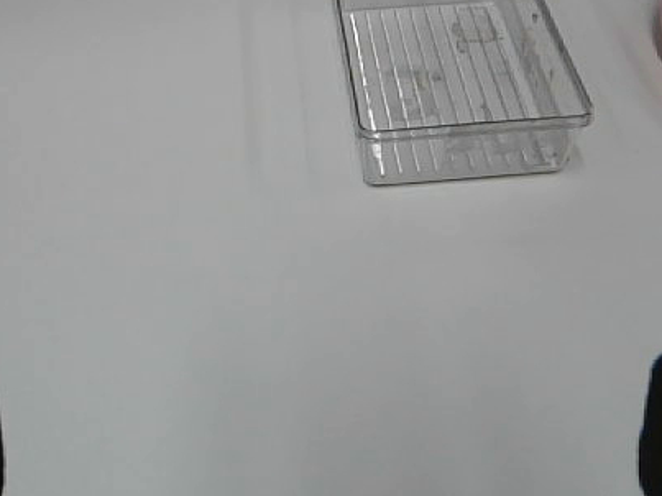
From the camera, how far is pixel <316, 401>? about 391 mm
Depth estimate for pixel <629, 238>, please. about 451 mm
Which lies at the greater depth: pixel <651, 436> or pixel <560, 194>? pixel <560, 194>
